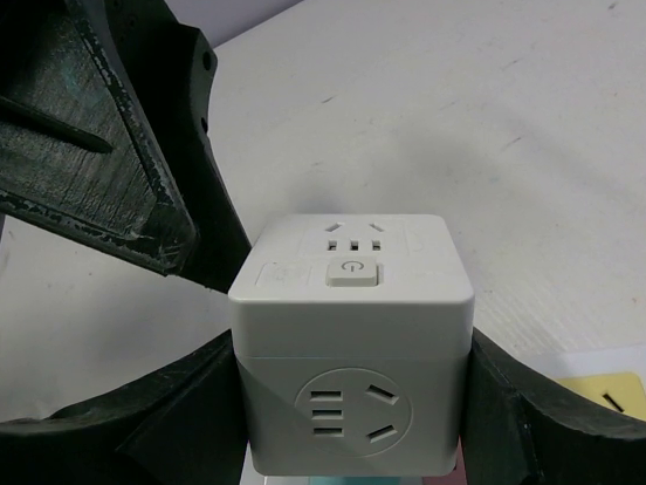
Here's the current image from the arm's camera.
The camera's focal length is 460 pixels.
Given the white cube plug adapter and the white power strip, return the one farther from the camera.

The white power strip

I'm wondering whether the white cube plug adapter is less wide than 0.1 m. (Y/N)

Y

If you measured straight from the white power strip @ (643,391) to the white cube plug adapter @ (350,346) with a ruler, what would you get?

~0.11 m

